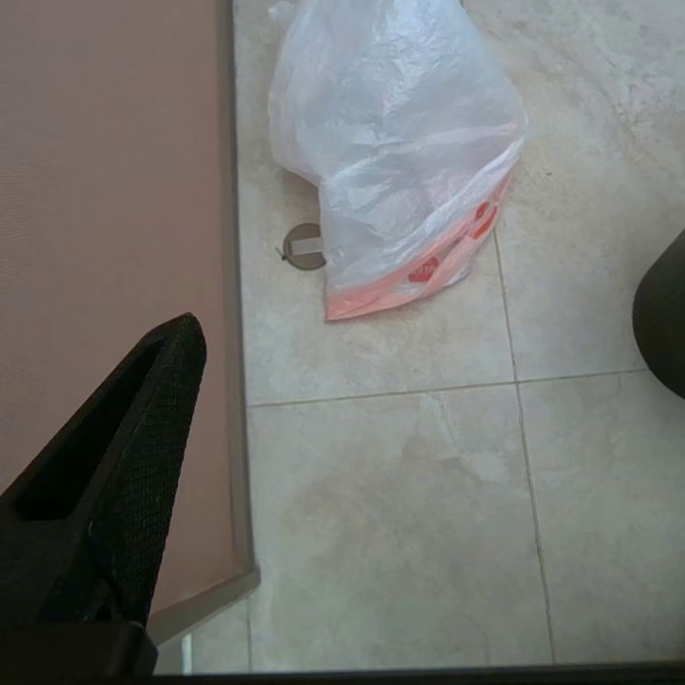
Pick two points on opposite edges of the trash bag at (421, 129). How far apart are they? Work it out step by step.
Real size ≈ 26.2 cm
Edges: (292, 172), (518, 98)
Size in the image = √((518 - 292)² + (172 - 98)²) = 238 px
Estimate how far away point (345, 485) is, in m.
0.648
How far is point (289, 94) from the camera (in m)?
0.614
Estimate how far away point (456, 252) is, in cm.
69.2
